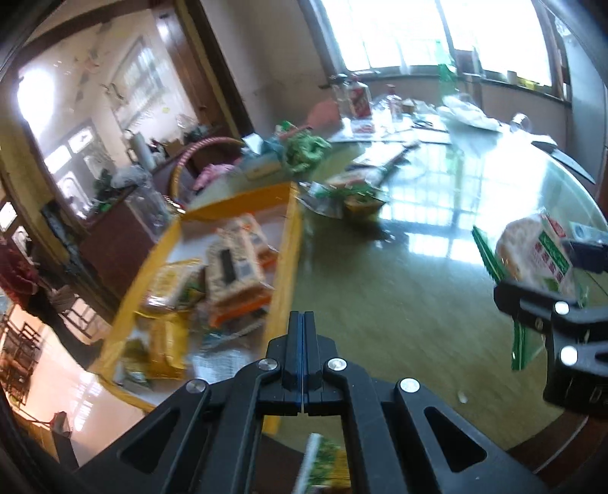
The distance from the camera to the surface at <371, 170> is 31.2 cm.
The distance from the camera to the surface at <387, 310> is 22.9 cm.
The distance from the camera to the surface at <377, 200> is 27.2 cm.
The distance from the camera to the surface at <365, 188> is 27.9 cm.
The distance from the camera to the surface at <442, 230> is 27.5 cm.
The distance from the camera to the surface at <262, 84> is 156.4 cm.
